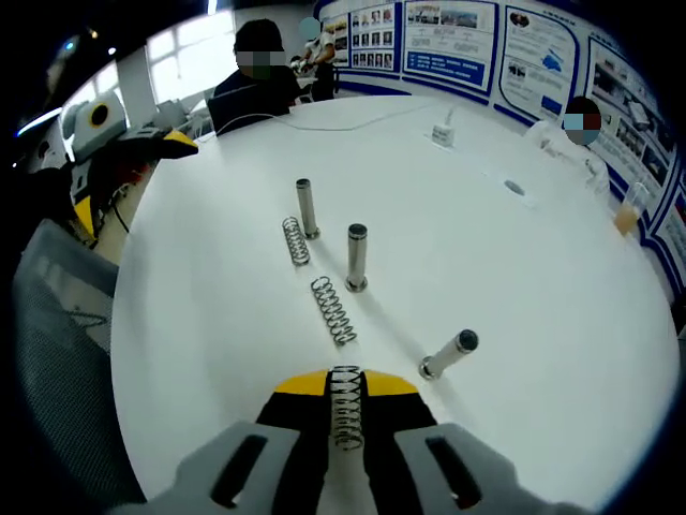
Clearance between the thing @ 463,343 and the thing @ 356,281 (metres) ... 0.07
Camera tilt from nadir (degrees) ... 40
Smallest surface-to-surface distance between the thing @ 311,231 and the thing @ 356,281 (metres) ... 0.06
